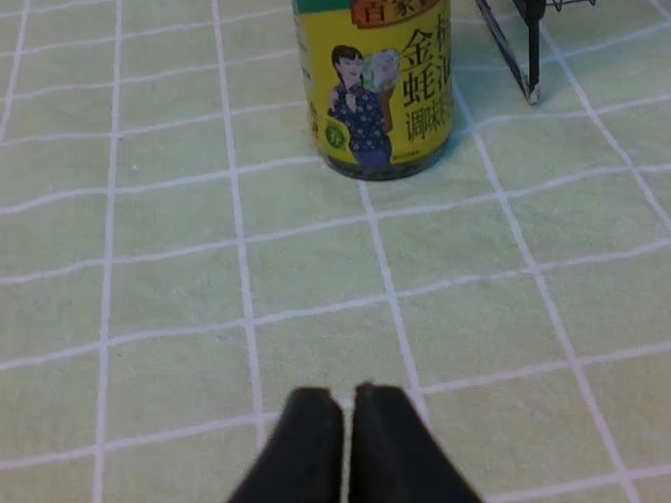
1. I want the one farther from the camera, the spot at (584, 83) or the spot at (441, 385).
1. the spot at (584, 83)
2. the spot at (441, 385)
1
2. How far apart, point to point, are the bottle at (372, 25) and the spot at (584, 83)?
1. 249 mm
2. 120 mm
2
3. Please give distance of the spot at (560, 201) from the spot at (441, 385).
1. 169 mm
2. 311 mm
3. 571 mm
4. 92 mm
4
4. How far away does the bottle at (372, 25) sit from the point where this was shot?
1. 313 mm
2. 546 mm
1
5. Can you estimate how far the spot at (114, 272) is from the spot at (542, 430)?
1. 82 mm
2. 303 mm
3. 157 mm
3
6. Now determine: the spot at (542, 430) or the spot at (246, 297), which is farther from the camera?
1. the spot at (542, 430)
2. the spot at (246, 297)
2
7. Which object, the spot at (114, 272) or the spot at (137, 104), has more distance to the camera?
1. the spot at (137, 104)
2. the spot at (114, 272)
1
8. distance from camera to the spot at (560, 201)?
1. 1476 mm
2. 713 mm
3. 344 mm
3
